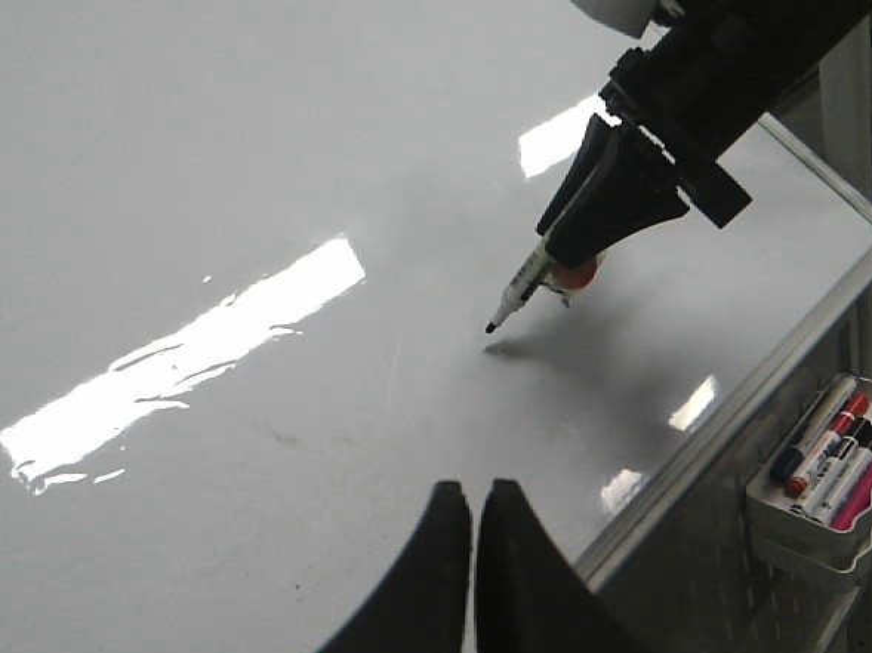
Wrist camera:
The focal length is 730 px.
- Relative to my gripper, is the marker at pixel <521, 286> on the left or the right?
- right
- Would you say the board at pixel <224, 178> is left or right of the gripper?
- left
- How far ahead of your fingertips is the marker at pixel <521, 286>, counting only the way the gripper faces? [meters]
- 0.282m
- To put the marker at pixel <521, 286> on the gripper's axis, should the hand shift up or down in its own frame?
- down
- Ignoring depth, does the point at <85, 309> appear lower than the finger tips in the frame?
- no
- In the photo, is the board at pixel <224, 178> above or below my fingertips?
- above
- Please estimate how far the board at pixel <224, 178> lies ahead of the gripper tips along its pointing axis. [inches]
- 13.0in
